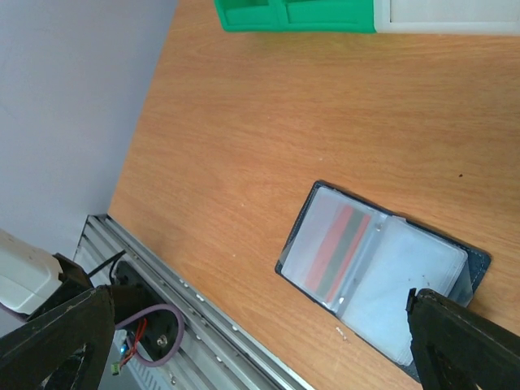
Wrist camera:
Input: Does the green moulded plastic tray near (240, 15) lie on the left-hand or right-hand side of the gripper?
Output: Left
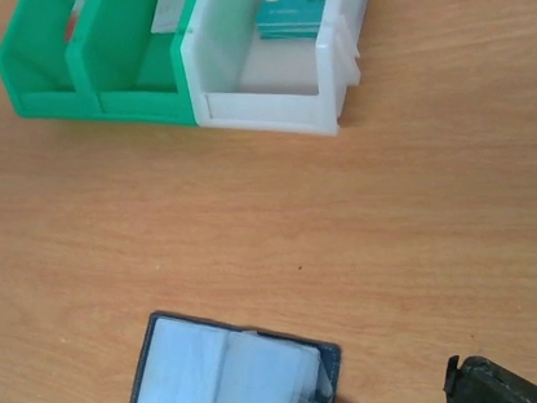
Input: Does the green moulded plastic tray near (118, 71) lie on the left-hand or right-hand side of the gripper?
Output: Left
